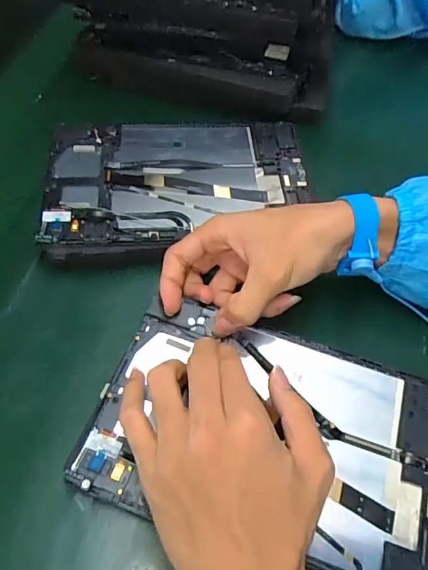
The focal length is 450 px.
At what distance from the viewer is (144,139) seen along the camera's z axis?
440 mm

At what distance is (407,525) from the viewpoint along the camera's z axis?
10.88 inches

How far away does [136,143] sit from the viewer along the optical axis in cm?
43.7

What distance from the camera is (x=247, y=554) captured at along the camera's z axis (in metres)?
0.220

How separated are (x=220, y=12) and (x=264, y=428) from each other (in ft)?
1.293

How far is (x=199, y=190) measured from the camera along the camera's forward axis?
0.414 metres

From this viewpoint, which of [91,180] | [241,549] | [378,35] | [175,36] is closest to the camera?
[241,549]

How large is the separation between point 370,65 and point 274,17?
0.215 m

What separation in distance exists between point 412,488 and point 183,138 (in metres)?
0.356

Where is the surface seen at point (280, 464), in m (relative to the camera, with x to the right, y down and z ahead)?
(0.035, 0.096, 0.239)

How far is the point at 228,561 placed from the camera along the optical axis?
0.725 feet

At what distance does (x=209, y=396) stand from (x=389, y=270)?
0.186 m

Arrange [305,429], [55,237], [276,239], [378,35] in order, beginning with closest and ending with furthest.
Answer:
[305,429]
[276,239]
[55,237]
[378,35]

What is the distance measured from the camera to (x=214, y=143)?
1.465 ft

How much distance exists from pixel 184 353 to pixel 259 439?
11.3cm

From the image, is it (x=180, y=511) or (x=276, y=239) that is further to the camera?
(x=276, y=239)

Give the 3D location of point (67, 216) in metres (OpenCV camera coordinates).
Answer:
(-0.126, -0.059, 0.385)

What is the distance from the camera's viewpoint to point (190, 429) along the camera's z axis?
0.244 metres

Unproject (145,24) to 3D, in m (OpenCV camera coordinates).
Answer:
(-0.069, -0.263, 0.452)

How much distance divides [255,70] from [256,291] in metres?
0.282

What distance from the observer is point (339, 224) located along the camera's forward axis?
12.47 inches

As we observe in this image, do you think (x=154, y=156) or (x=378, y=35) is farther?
(x=378, y=35)

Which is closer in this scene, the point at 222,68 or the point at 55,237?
the point at 55,237
